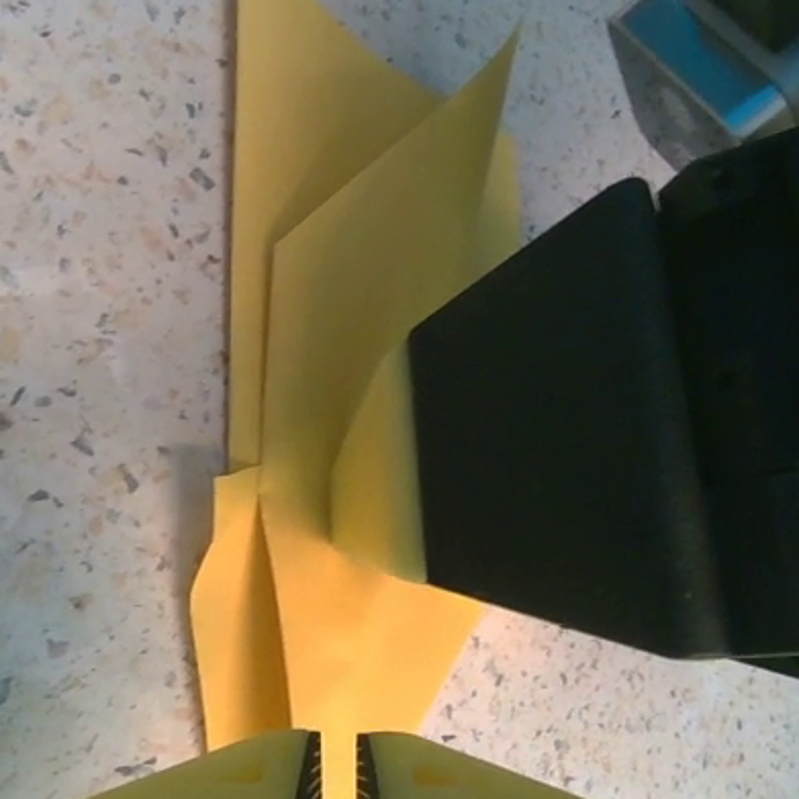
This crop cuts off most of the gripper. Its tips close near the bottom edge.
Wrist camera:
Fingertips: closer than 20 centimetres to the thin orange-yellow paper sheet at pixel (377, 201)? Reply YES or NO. YES.
